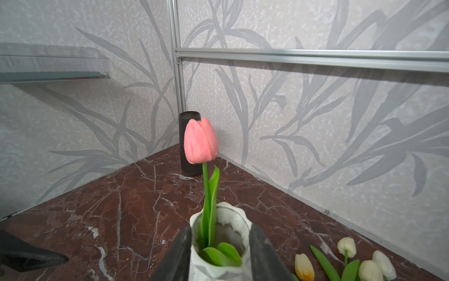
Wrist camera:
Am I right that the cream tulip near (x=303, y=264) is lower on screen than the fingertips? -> yes
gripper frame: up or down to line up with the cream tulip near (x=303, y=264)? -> down
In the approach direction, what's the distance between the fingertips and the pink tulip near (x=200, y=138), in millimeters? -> 85 mm
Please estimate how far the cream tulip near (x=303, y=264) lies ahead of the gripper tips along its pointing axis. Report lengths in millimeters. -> 122 mm
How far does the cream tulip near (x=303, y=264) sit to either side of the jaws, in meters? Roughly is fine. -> right: 0.18 m
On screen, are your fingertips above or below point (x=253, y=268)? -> above
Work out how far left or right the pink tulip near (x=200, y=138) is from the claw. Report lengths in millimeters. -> left: 17 mm
